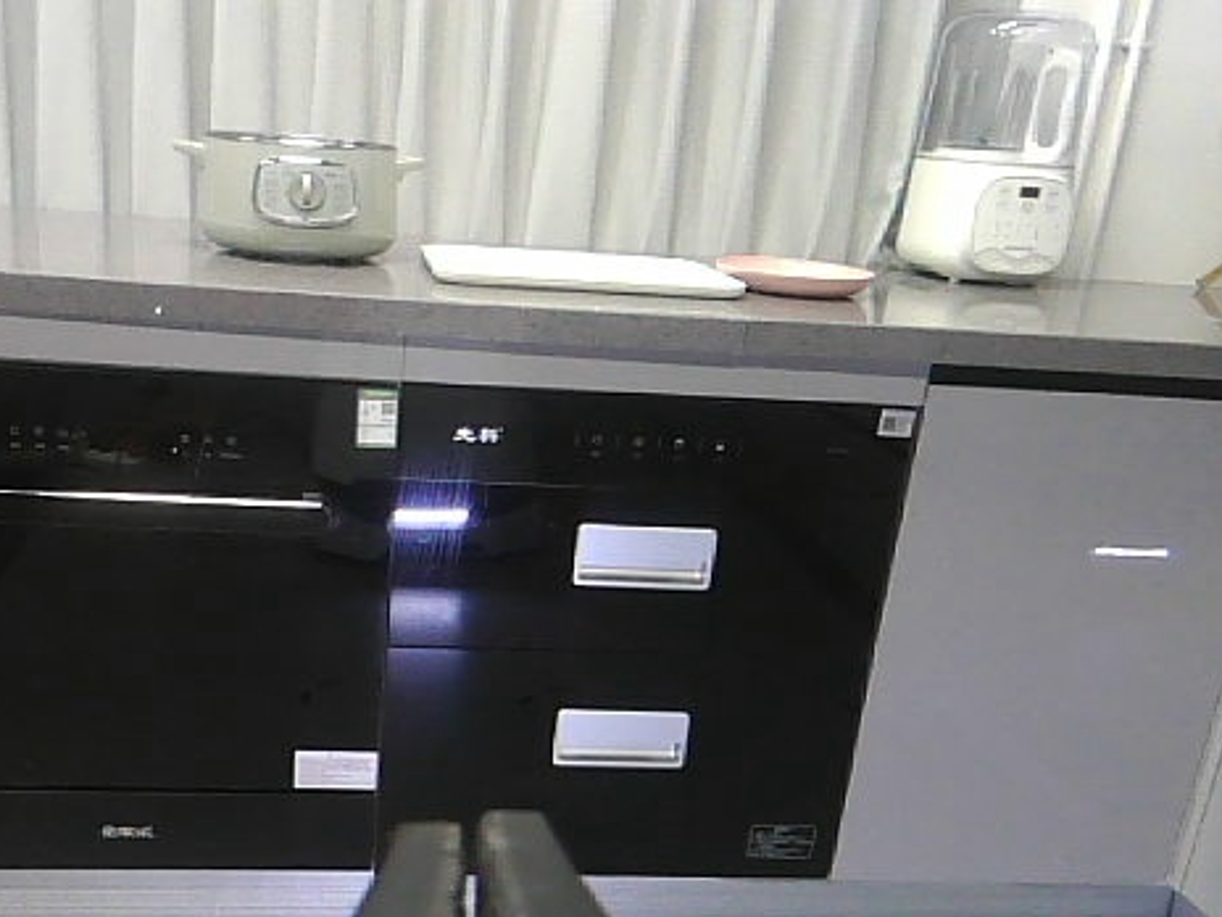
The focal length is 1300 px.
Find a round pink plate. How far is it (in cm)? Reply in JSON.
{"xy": [799, 277], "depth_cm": 155.4}
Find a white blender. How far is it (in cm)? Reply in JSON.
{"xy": [996, 156], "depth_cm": 179.5}
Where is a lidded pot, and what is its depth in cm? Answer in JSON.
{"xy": [301, 198], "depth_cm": 148.0}
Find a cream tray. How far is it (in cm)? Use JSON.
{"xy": [583, 272], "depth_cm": 162.5}
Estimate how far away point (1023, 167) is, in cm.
178.6
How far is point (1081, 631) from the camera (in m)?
1.620
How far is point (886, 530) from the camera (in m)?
1.521
